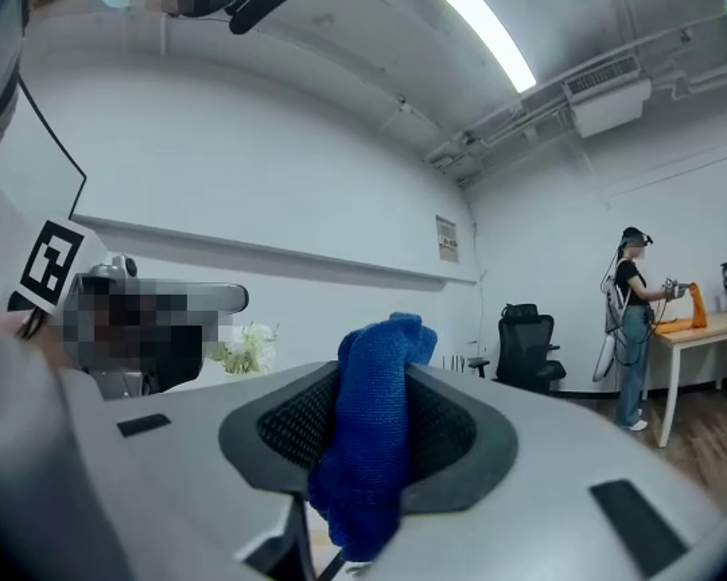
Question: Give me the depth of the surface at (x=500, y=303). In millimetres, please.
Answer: 2305 mm

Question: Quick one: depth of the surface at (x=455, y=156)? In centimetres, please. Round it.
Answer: 213 cm

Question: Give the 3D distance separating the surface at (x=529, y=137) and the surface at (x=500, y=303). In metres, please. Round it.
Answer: 2.23 m

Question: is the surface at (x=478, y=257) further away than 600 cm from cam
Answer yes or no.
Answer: no

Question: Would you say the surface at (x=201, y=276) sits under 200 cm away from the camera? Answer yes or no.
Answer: yes

